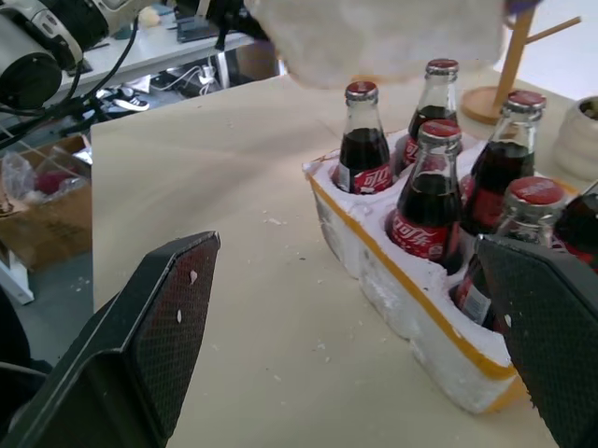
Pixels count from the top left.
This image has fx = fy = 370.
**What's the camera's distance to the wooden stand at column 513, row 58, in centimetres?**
57.0 cm or so.

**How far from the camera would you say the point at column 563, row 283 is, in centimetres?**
Estimated at 6.8 cm.

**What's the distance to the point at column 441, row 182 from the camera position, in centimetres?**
The point at column 441, row 182 sits about 25.6 cm away.

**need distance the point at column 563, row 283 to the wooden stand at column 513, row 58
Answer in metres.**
That's roughly 0.640 m.

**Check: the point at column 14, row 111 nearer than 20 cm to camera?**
No.

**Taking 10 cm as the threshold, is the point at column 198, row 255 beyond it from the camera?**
No.

